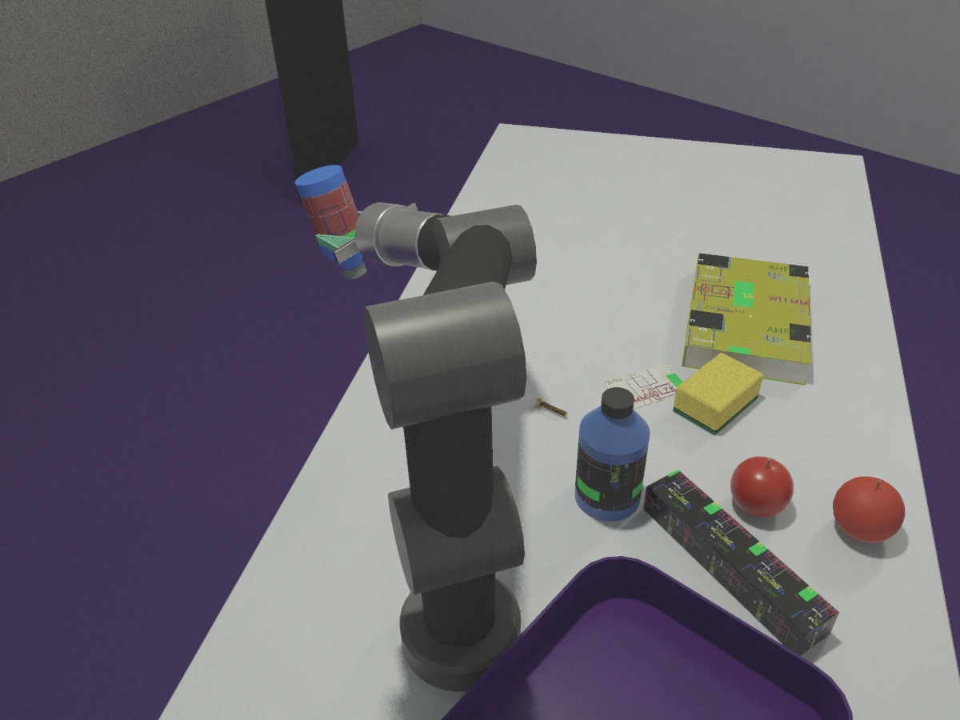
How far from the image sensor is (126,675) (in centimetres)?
177.1

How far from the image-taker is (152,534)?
205.7 centimetres

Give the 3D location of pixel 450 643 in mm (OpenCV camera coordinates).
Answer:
(-24, 234, 704)

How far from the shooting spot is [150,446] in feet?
7.521

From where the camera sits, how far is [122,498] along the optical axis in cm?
215.1

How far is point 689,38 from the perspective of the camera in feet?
12.656

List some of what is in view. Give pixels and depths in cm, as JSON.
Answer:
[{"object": "bolt", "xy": [554, 409], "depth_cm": 96.8}]

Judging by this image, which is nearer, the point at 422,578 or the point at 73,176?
the point at 422,578

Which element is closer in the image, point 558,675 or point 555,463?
point 558,675

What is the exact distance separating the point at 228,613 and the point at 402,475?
0.222 metres

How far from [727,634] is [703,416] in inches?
10.92

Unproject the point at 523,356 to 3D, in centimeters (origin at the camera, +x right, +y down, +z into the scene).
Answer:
(2.7, -0.2, 52.3)

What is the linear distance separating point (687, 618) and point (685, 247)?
0.638 m

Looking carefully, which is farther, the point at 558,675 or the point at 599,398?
the point at 599,398

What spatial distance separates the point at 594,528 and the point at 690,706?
0.645 ft

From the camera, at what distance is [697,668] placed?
72.2 cm

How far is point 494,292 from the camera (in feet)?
1.758

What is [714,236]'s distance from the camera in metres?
1.262
